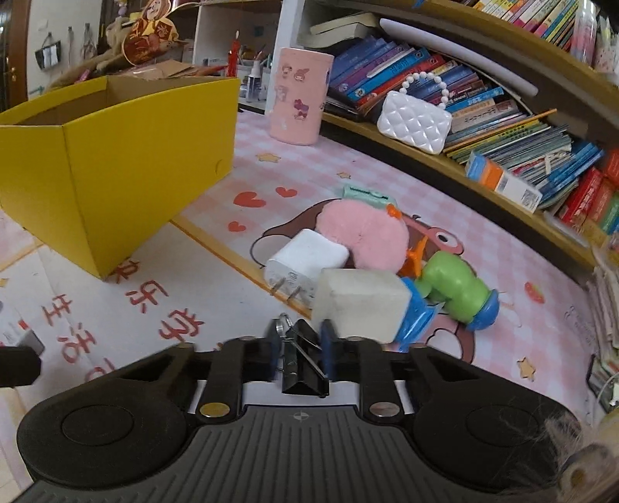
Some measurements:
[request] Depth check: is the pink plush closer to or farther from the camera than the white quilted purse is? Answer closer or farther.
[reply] closer
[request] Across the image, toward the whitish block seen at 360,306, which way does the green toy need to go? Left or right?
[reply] left
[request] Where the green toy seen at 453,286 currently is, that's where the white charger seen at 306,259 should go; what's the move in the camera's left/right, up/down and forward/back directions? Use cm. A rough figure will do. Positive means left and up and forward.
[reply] (-11, -2, +0)
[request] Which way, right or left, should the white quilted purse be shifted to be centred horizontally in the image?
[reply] left
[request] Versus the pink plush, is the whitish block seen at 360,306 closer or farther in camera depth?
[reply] closer
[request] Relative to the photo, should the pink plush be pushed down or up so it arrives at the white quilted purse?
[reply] up
